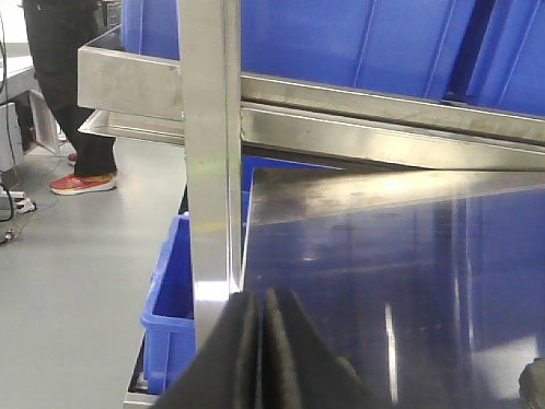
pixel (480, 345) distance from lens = 36.0cm.
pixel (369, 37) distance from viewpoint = 71.4cm.
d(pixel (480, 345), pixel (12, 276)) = 177.3cm.
